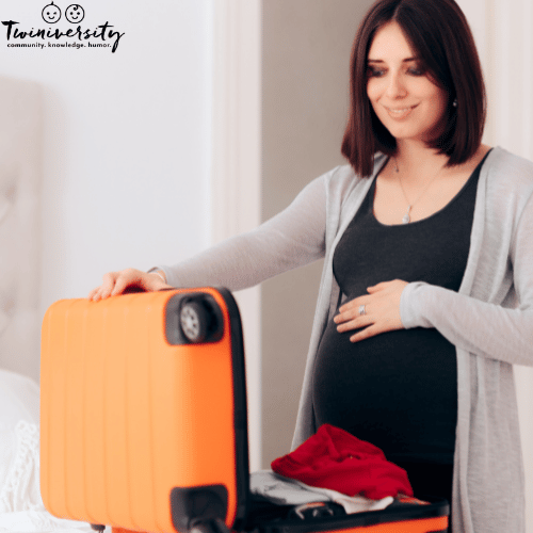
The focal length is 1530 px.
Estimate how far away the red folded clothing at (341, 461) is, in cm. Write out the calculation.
Edge pixels: (291, 451), (413, 495)
Physical size ≈ 19.1 cm
Apparent size = √((413 - 291)² + (495 - 451)²) = 130 px
Distance from the camera = focal length × physical size / apparent size = 1530 × 19.1 / 130 = 224.8 cm
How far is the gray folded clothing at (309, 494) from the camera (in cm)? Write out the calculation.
Edge pixels: (250, 479), (384, 509)
Physical size ≈ 19.6 cm
Apparent size = √((384 - 250)² + (509 - 479)²) = 137 px
Distance from the camera = focal length × physical size / apparent size = 1530 × 19.6 / 137 = 218.9 cm
